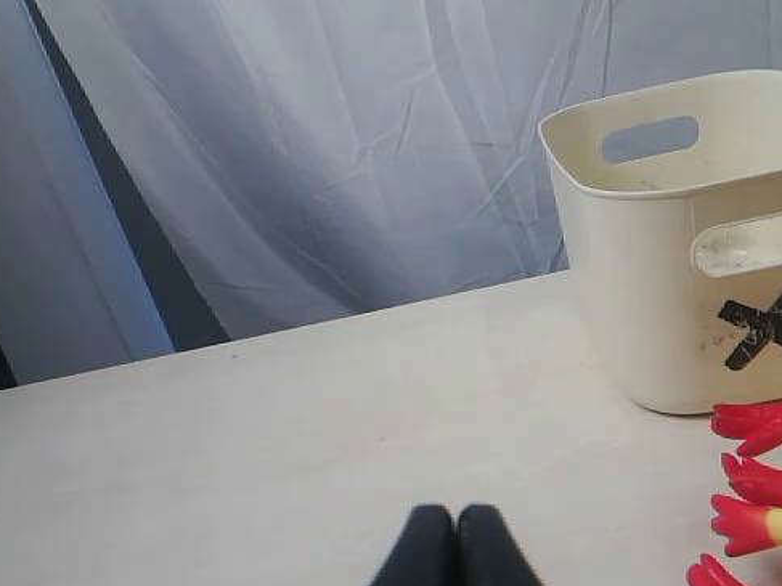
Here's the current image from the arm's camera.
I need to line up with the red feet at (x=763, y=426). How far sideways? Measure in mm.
129 mm to the right.

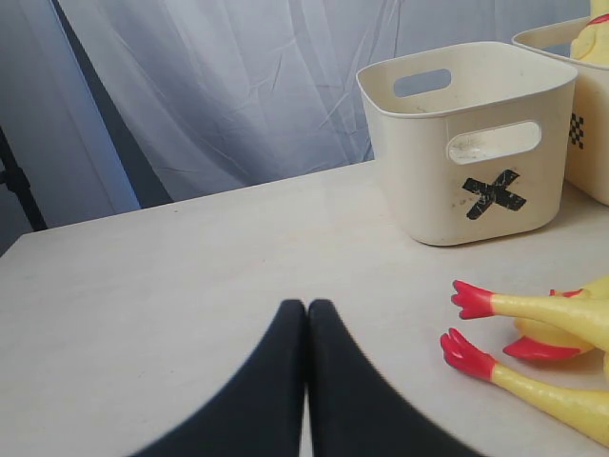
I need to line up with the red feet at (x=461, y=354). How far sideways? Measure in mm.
107 mm to the right.

